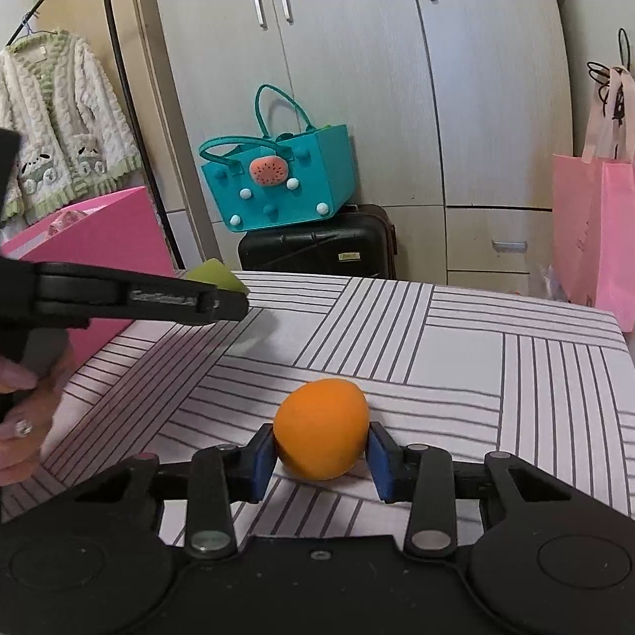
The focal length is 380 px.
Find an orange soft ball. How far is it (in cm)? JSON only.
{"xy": [322, 422], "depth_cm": 13.2}
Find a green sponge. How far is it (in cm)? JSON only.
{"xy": [213, 272], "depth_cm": 24.5}
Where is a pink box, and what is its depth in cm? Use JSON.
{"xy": [121, 232], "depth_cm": 29.3}
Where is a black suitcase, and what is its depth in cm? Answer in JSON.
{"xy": [355, 243], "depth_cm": 79.7}
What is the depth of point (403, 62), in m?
0.680
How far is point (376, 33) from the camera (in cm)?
64.6
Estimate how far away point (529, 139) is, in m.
0.698
